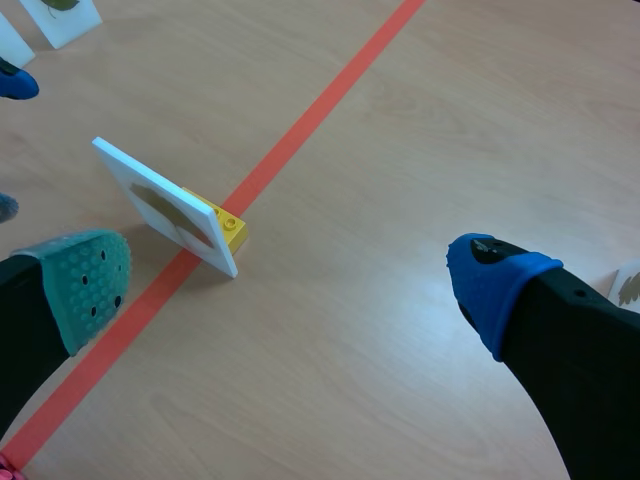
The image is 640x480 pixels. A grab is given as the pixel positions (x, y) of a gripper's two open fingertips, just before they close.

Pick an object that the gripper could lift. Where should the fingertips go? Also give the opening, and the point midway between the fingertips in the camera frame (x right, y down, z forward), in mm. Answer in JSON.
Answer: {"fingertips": [[113, 212], [208, 182]], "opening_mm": 63, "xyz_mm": [-109, -27, 258]}

